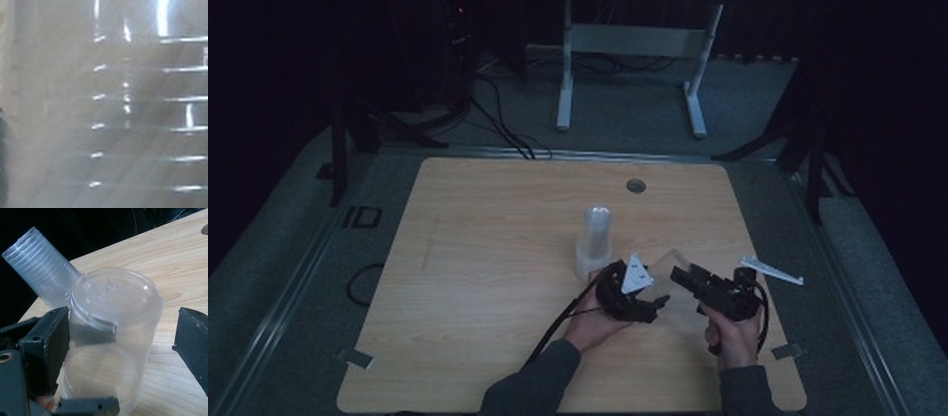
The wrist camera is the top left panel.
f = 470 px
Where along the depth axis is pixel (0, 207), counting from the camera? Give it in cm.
Looks like 8.8 cm.

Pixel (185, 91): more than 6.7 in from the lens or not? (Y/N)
N

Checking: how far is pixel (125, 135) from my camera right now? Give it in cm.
I'd estimate 8.1 cm.

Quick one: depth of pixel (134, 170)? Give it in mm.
The camera is 81 mm from pixel (134, 170).

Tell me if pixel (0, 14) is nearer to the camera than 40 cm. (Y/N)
Y

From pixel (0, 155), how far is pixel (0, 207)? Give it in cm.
The distance is about 1.0 cm.

